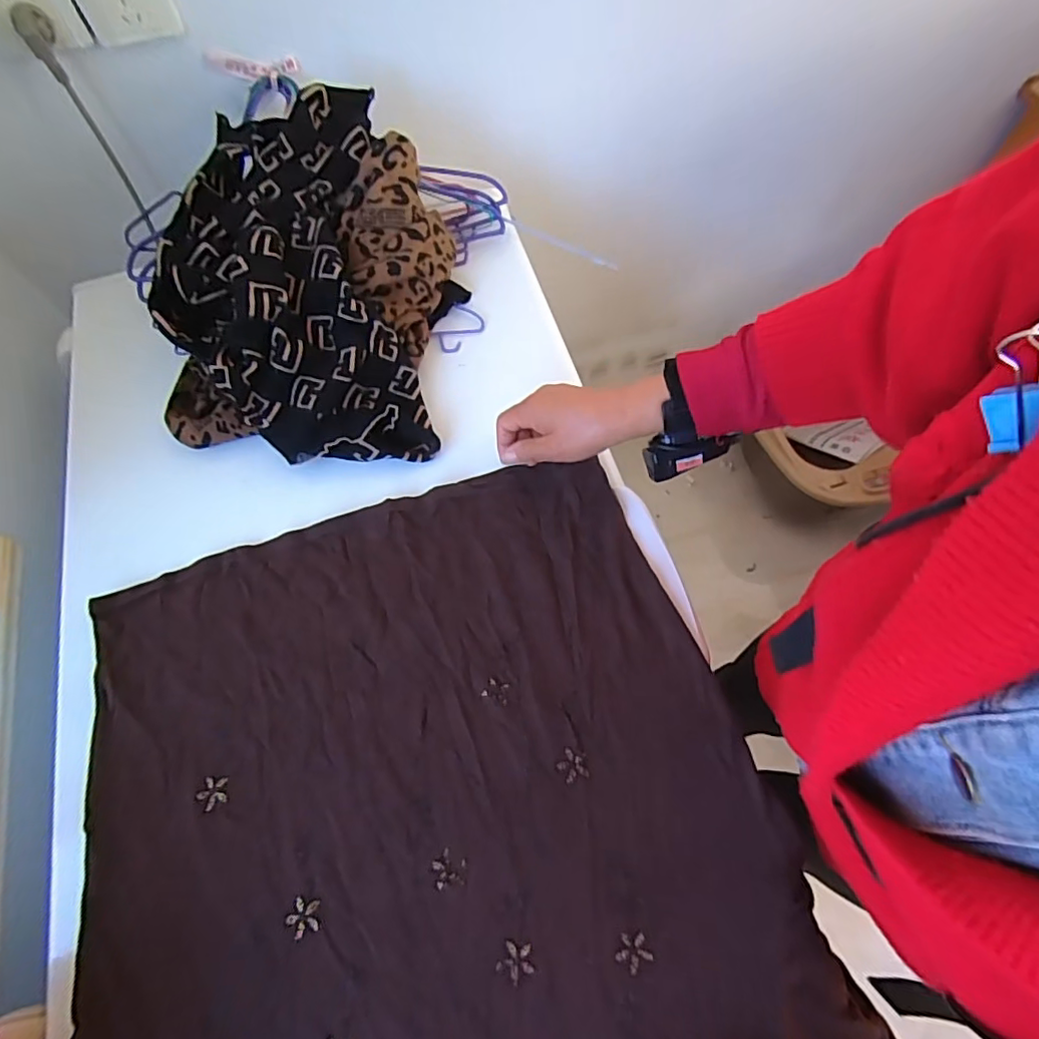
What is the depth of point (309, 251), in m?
0.530
